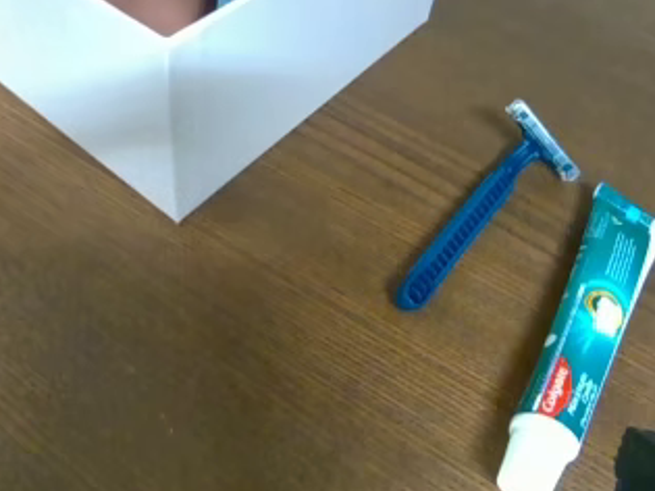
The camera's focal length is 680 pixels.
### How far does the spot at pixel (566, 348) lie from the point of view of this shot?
24.4 centimetres.

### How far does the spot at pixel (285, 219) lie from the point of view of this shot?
28.2 centimetres.

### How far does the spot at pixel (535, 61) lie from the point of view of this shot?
36.5 centimetres.

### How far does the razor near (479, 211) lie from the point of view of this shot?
29.2 centimetres.

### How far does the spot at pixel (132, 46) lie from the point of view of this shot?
20.9 centimetres.

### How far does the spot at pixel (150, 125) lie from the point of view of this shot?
23.5 centimetres.

